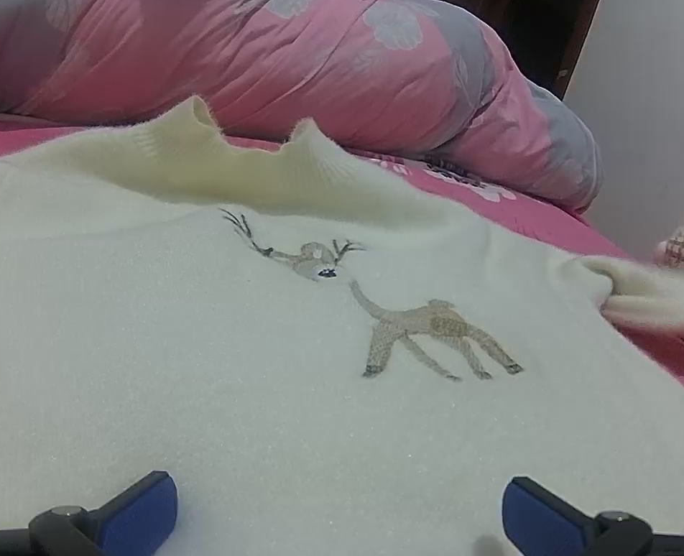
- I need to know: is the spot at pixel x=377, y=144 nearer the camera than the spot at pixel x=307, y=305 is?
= no
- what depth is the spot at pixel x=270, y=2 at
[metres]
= 0.556
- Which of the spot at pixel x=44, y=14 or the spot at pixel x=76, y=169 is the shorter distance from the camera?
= spot at pixel x=76, y=169
